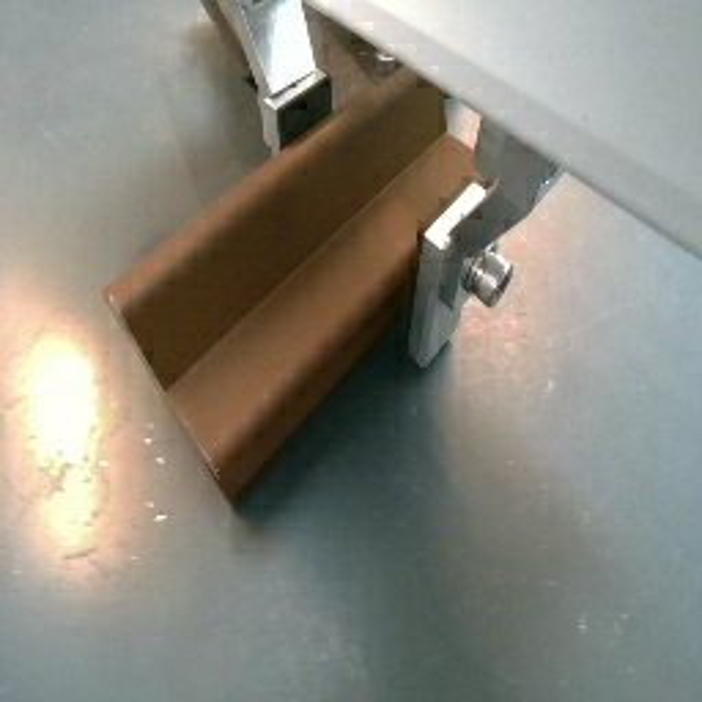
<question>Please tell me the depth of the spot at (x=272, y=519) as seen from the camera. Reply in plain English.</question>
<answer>The spot at (x=272, y=519) sits about 119 mm away.</answer>
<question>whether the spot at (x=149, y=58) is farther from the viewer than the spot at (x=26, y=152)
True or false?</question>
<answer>true</answer>
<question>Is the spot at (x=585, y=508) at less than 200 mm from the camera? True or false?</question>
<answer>true</answer>
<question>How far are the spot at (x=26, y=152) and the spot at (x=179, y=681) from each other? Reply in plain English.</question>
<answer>Roughly 199 mm.</answer>
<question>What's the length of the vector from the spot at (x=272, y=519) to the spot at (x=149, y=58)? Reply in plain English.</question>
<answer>It's about 216 mm.</answer>
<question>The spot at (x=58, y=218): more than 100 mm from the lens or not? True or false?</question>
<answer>true</answer>
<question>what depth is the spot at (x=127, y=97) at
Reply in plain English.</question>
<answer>220 mm, roughly.</answer>
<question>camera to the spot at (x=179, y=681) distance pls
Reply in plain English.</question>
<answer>The camera is 102 mm from the spot at (x=179, y=681).</answer>
